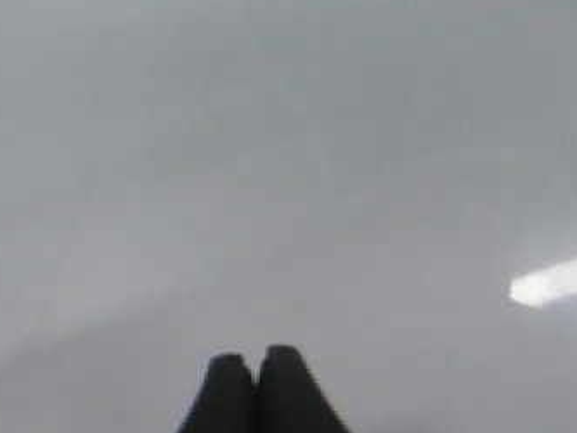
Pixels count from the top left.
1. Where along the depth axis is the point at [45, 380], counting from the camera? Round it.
About 19 centimetres
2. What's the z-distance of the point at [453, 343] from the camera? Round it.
About 17 centimetres
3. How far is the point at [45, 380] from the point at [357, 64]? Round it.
About 10 centimetres
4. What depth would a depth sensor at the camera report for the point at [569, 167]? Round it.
About 17 centimetres
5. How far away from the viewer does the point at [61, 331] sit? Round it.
About 19 centimetres
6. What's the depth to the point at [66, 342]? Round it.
About 19 centimetres
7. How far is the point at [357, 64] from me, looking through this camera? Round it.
About 18 centimetres
